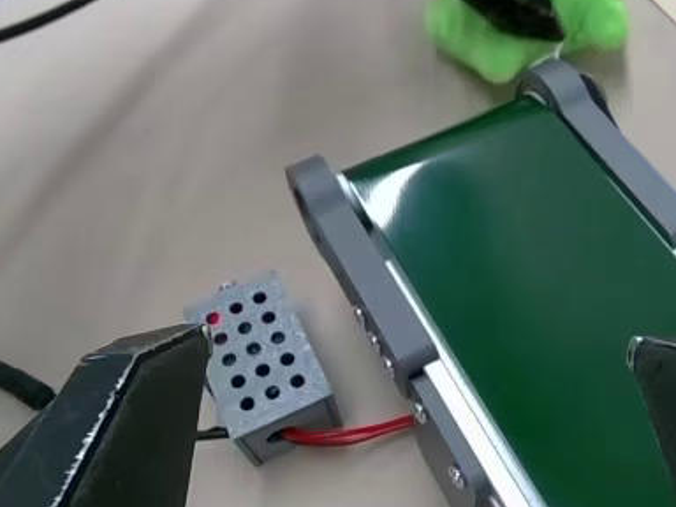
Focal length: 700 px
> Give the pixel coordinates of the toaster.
toaster not found
